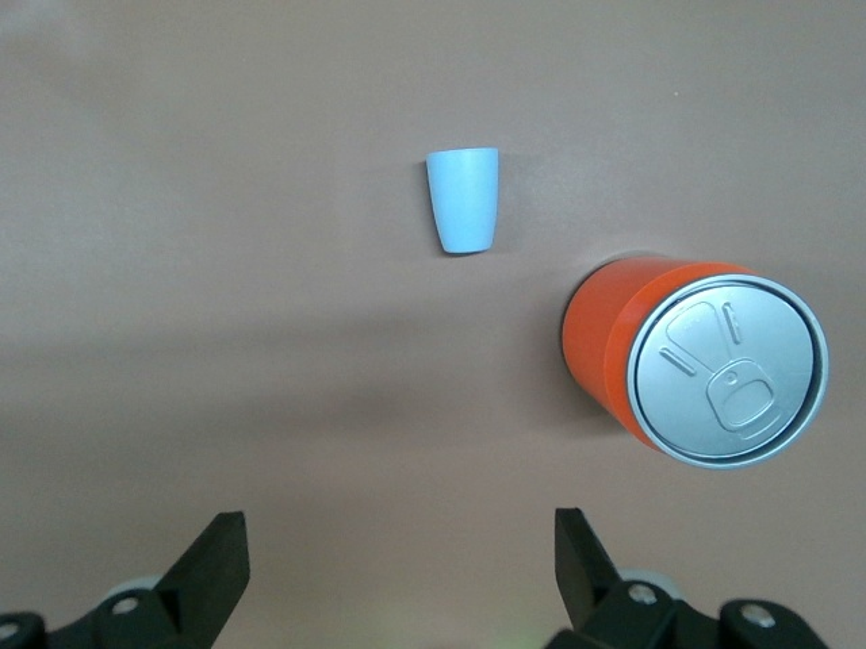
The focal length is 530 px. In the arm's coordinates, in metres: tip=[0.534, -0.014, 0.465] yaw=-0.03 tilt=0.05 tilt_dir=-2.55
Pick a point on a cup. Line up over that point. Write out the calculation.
Cup: pixel (462, 175)
Spot straight below the gripper: (439, 319)
Error right in the image ≈ 0.027 m
Error up in the image ≈ 0.159 m
Image right, in the arm's axes = (cos(yaw), sin(yaw)) = (cos(-0.03), sin(-0.03)) = (1.000, -0.030)
Image up, in the arm's axes = (-sin(yaw), cos(yaw)) = (0.030, 1.000)
Move = error right · image right + error up · image up = 0.027 · (1.000, -0.030) + 0.159 · (0.030, 1.000) = (0.032, 0.158) m
Goal = tip + move = (0.534, -0.014) + (0.032, 0.158) = (0.566, 0.144) m
Length of the move = √(0.032² + 0.158²) = 0.161 m
Lined up before the move (within 0.02 m)? 0.161 ≥ 0.02, so no
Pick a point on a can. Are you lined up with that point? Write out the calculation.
Can: pixel (701, 354)
Spot straight below the gripper: (439, 319)
Error right in the image ≈ 0.219 m
Error up in the image ≈ -0.004 m
Image right, in the arm's axes = (cos(yaw), sin(yaw)) = (cos(-0.03), sin(-0.03)) = (1.000, -0.030)
Image up, in the arm's axes = (-sin(yaw), cos(yaw)) = (0.030, 1.000)
Move = error right · image right + error up · image up = 0.219 · (1.000, -0.030) + (-0.004) · (0.030, 1.000) = (0.219, -0.011) m
Goal = tip + move = (0.534, -0.014) + (0.219, -0.011) = (0.753, -0.025) m
Length of the move = √(0.219² + (-0.011)²) = 0.219 m
Lined up (within 0.02 m)? 0.219 ≥ 0.02, so no
